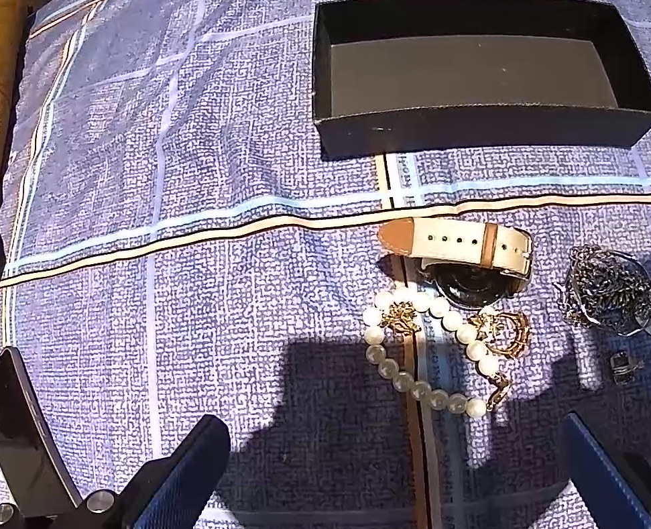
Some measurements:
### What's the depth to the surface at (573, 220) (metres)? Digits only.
0.201

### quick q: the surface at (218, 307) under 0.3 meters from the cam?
yes

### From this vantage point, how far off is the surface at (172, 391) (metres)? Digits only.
0.216

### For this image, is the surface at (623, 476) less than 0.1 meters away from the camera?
yes

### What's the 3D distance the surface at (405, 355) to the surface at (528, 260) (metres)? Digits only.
0.077

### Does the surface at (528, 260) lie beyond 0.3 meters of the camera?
no

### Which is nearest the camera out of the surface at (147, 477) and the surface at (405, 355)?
surface at (147, 477)

